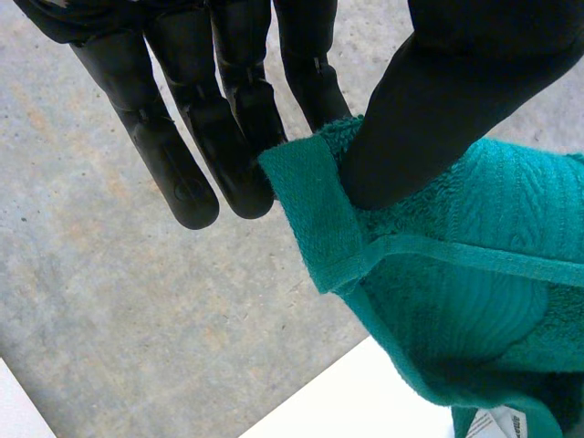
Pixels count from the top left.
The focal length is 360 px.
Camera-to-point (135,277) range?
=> 56.2 centimetres
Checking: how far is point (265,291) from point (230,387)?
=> 16.2 centimetres
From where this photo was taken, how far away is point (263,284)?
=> 59.6 centimetres
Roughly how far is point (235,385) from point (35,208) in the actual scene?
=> 41.7 centimetres
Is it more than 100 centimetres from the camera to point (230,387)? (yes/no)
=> no
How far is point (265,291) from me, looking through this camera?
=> 59.6 centimetres
